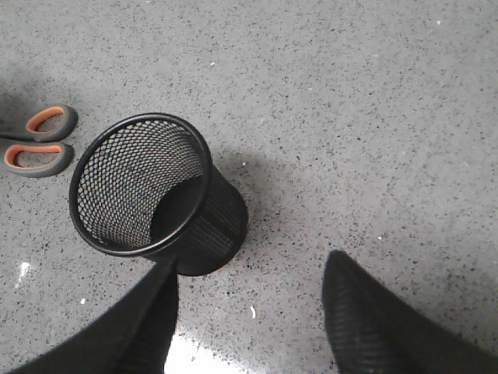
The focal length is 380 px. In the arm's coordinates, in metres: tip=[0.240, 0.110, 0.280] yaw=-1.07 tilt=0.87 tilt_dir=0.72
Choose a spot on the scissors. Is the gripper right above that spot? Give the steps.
Scissors: pixel (12, 135)
Spot straight below the gripper: (316, 333)
Gap right in the picture ≈ -0.277 m
Gap up in the picture ≈ 0.197 m
Picture right, in the arm's axes = (cos(yaw), sin(yaw)) = (cos(-1.07), sin(-1.07)) = (0.480, -0.877)
Picture up, in the arm's axes = (-sin(yaw), cos(yaw)) = (0.877, 0.480)
Move = gap right · picture right + gap up · picture up = -0.277 · (0.480, -0.877) + 0.197 · (0.877, 0.480) = (0.040, 0.337) m
New position = tip + move = (0.240, 0.110) + (0.040, 0.337) = (0.280, 0.447) m
Distance to move = √(0.040² + 0.337²) = 0.339 m
Lined up (within 0.02 m)? 0.339 ≥ 0.02, so no
